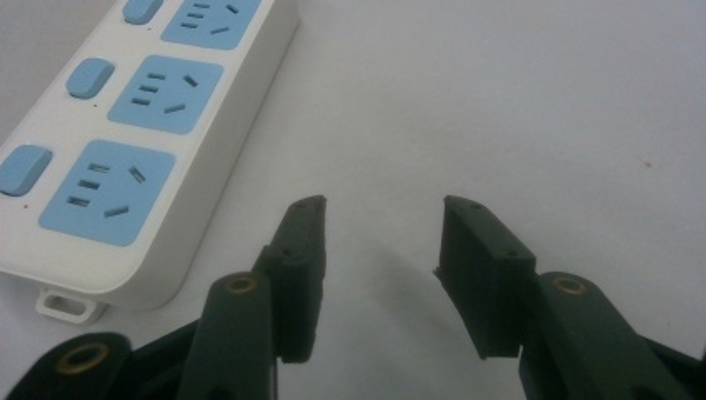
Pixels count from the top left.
### In the actual world, the power strip at (x=142, y=125) is how far from the surface at (x=327, y=345)? Tell me briefly.
Somewhere around 10.1 cm.

### which one closer to camera, the surface at (x=327, y=345) or the surface at (x=626, y=197)? Tell me briefly.
The surface at (x=327, y=345) is in front.

### I'd like the distance from the camera to the power strip at (x=142, y=125). Tell me briefly.
12.8 cm, roughly.

### What's the distance to the surface at (x=150, y=164) from the camera position? Tell me briefly.
I'd say 12.1 cm.

### Can you tell me which is farther away, the surface at (x=144, y=144) or the surface at (x=318, y=117)? Tell me briefly.
Looks like the surface at (x=318, y=117).

